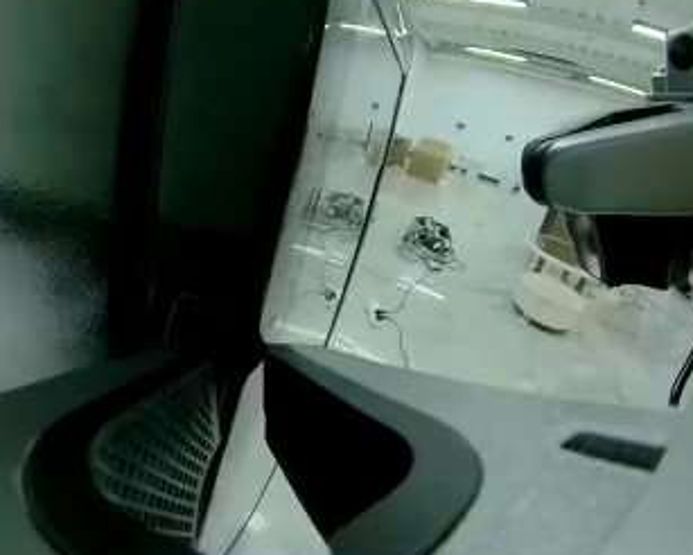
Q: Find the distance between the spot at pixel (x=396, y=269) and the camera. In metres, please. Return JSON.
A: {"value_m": 2.38}
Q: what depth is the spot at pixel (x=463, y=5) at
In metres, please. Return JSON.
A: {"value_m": 3.90}
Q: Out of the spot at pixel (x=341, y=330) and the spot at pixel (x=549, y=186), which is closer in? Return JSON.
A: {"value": "spot at pixel (x=549, y=186)"}
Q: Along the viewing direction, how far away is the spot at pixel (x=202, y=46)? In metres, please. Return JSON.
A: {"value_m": 0.07}
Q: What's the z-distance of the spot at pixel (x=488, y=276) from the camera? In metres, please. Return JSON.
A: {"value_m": 2.77}
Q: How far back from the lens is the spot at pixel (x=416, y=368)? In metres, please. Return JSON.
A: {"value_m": 1.60}
